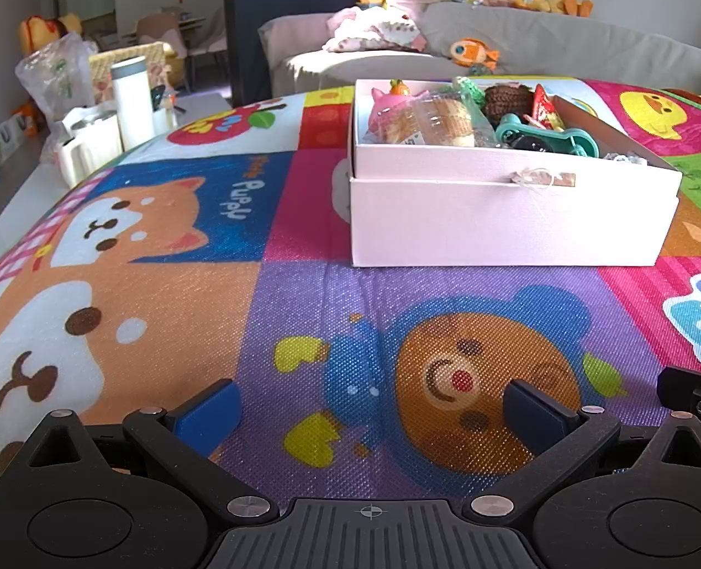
Operator: Find the depth of the spot at pixel <470, 445>. A rough figure will do.
Robot: 14 cm
Operator: Find the depth of the spot at pixel <280, 62>. A rough figure will do.
Robot: 183 cm
Operator: Find the depth of the spot at pixel <253, 256>. A rough figure will do.
Robot: 23 cm
Operator: Find the depth of the spot at pixel <26, 326>. A rough figure will do.
Robot: 18 cm
Operator: Find the depth of the spot at pixel <553, 113>. A rough figure will do.
Robot: 30 cm
Operator: Find the depth of the spot at pixel <526, 193>. A rough figure will do.
Robot: 19 cm
Operator: Not the pixel distance, the real one: how far is the spot at pixel <280, 62> from the spot at pixel <470, 445>? A rough figure will do.
Robot: 209 cm
Operator: In this picture, how far from the camera is the spot at pixel <143, 35>? A rough figure will do.
Robot: 277 cm
